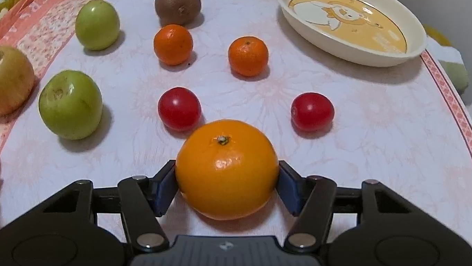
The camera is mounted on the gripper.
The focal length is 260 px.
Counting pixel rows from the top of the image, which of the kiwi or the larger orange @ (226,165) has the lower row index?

the kiwi

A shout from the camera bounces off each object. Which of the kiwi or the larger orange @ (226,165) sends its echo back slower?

the kiwi

